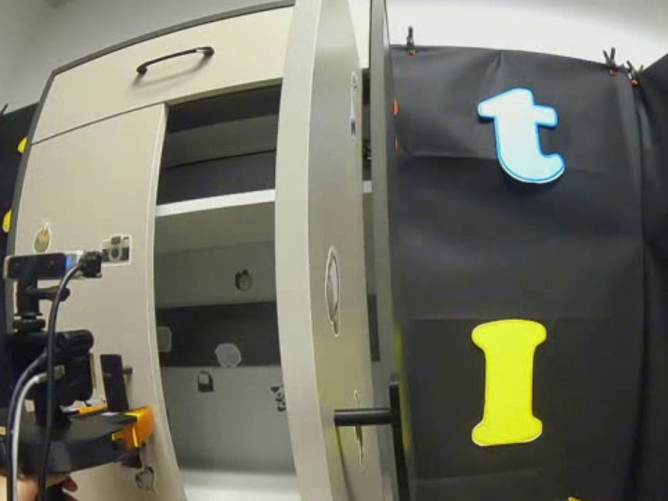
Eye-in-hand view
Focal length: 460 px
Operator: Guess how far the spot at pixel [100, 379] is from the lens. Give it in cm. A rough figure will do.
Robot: 36 cm.
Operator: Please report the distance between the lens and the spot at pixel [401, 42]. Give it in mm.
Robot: 960 mm.
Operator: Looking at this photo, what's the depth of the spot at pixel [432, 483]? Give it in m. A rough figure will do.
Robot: 0.71 m.
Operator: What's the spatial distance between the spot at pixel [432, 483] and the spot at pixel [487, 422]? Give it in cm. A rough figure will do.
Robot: 17 cm.
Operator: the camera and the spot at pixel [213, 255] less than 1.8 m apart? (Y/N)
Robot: Y.
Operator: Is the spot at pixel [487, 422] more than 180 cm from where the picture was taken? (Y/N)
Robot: N.
